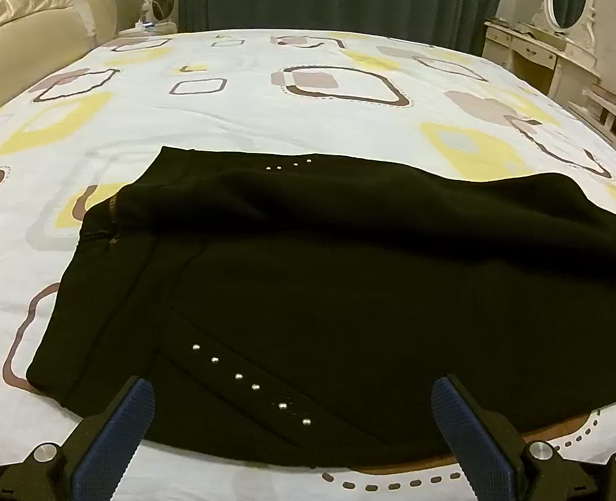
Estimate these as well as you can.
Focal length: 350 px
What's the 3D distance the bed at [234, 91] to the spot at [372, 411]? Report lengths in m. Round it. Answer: 0.58 m
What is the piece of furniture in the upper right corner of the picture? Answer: A cream dressing table
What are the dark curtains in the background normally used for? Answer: Curtains are normally used to block light and provide privacy.
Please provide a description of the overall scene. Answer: A dark, partly folded garment with small shiny studs lies on a white sheet patterned with yellow, brown and beige rounded rectangles. Two gripper fingers with blue pads are visible at the lower edge of the view. Dark curtains and pale furniture stand in the background.
